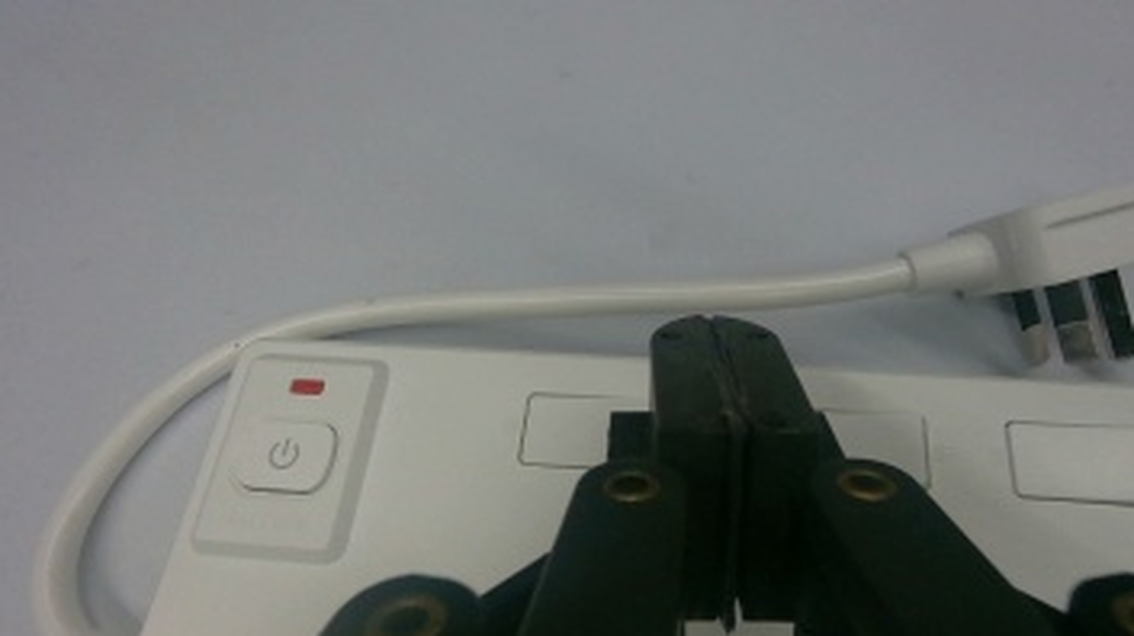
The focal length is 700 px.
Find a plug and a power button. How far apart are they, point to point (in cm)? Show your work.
Plug: at (1058, 245), depth ~ 13.2 cm
Power button: at (287, 451), depth ~ 13.0 cm
Gap across the image ~ 15.0 cm
Depth gap = 13.2 - 13.0 = 0.2 cm
Total distance = sqrt(gap across the image**2 + depth gap**2) = sqrt(15.0**2 + 0.2**2) = 15.0 cm
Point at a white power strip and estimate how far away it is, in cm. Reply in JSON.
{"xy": [396, 460], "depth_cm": 13.0}
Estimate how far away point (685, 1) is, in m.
0.215
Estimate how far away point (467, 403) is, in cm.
13.4
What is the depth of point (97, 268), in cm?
18.4
